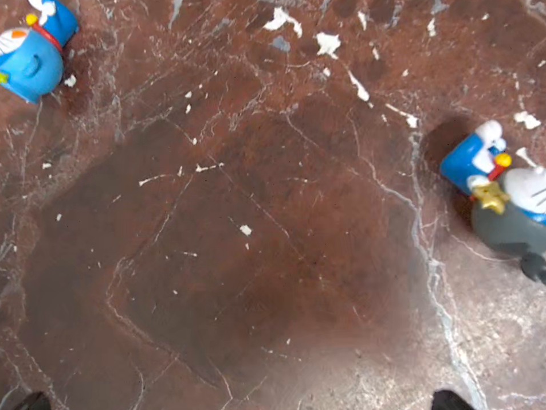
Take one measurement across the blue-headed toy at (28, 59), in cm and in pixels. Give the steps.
Real span ≈ 4.4 cm
Edges: (8, 89), (64, 6)
Span in the image = sqrt((64 - 8)^2 + (89 - 6)^2) = 100 px
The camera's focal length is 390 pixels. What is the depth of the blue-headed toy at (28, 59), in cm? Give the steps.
Distance = focal length * real span / span in the image = 390 * 4.4 / 100 = 17.2 cm
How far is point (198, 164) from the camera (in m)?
0.179
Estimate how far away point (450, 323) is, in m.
0.153
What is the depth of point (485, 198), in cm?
12.5
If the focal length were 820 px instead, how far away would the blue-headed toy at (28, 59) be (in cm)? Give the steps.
Distance = focal length * real span / span in the image = 820 * 4.4 / 100 = 36.1 cm
